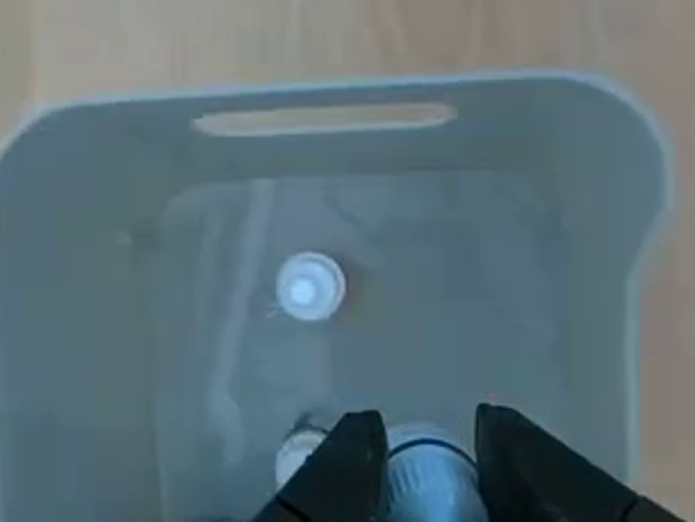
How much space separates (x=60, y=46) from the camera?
23.3cm

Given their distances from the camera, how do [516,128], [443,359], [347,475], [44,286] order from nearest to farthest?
1. [347,475]
2. [44,286]
3. [516,128]
4. [443,359]

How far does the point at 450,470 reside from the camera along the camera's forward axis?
93 mm

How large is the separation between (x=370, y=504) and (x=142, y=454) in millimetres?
165

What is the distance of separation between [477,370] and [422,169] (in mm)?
62

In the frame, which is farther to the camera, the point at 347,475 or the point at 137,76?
the point at 137,76

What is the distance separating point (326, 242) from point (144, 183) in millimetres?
57

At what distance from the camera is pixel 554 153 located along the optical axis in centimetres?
20.5

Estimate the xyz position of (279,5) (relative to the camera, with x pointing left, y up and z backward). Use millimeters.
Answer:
(21, 77, -227)

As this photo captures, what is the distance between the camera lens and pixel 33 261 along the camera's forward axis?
0.171m

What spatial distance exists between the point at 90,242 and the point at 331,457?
13.8 centimetres

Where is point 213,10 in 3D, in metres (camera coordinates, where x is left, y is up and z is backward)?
(0.041, 0.076, -0.229)

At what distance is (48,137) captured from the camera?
6.15 inches

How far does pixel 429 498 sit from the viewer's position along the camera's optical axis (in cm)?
8.9

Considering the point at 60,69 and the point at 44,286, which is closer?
the point at 44,286

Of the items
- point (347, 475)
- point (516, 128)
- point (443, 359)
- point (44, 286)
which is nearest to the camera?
point (347, 475)

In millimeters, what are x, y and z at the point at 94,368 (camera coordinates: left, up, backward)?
(68, -29, -198)

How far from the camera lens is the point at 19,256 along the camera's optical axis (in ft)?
0.541

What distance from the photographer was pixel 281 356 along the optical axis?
0.735 ft

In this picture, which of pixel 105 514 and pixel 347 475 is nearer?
pixel 347 475

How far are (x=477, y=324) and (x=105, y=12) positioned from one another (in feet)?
0.488

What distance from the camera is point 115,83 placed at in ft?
0.760

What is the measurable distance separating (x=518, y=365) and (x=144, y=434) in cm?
11.4
